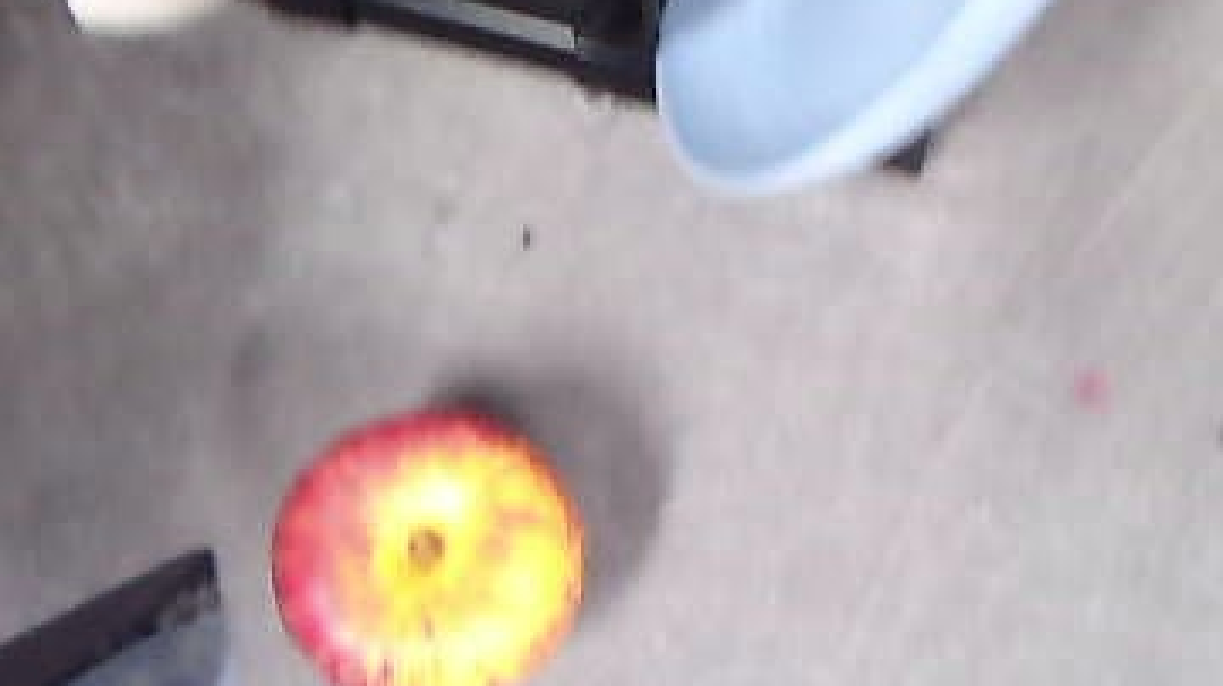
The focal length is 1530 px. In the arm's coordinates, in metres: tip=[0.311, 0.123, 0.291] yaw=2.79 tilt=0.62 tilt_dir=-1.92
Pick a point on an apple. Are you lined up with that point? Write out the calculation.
Apple: pixel (426, 541)
Where the gripper would land, going straight down: (761, 658)
Offset right in the image ≈ -0.077 m
Offset up in the image ≈ 0.024 m
Image right, in the arm's axes = (cos(yaw), sin(yaw)) = (cos(2.79), sin(2.79)) = (-0.939, 0.344)
Image up, in the arm's axes = (-sin(yaw), cos(yaw)) = (-0.344, -0.939)
Move = offset right × image right + offset up × image up = -0.077 × (-0.939, 0.344) + 0.024 × (-0.344, -0.939) = (0.064, -0.049) m
New position = tip + move = (0.311, 0.123) + (0.064, -0.049) = (0.375, 0.074) m
Distance to move = √(0.064² + (-0.049)²) = 0.081 m
Lined up (within 0.02 m)? 0.081 ≥ 0.02, so no
